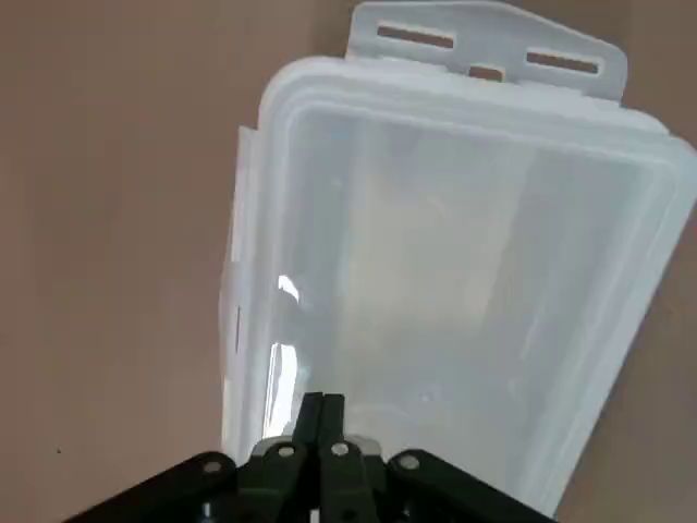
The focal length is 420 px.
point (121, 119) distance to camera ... 25.6 cm.
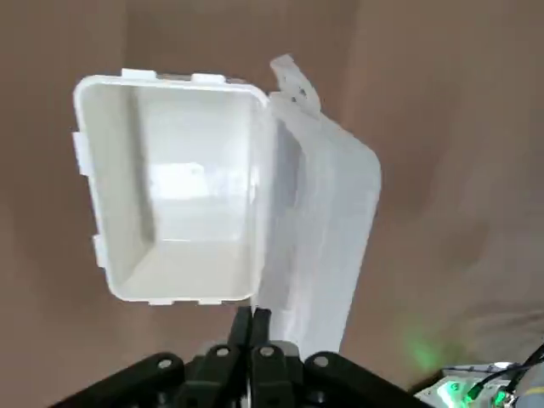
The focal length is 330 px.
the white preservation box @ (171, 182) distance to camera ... 37.8 cm.
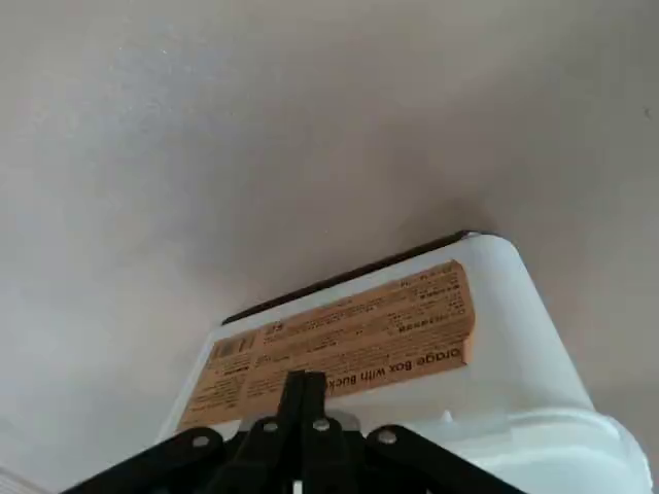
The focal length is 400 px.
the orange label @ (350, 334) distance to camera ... 18.5 cm.
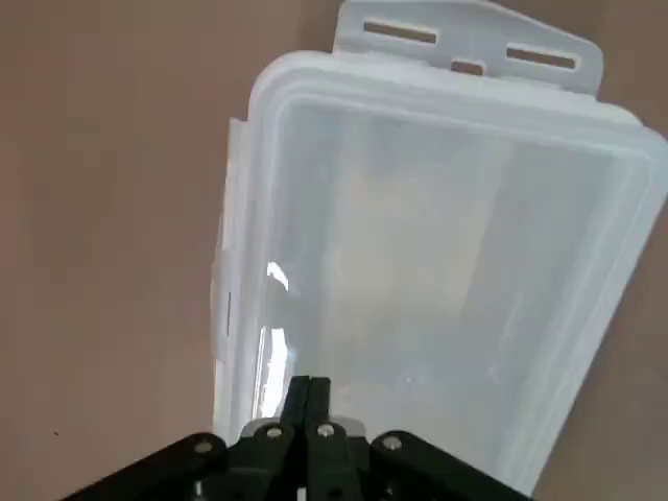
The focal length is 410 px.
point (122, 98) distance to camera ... 25.2 cm.
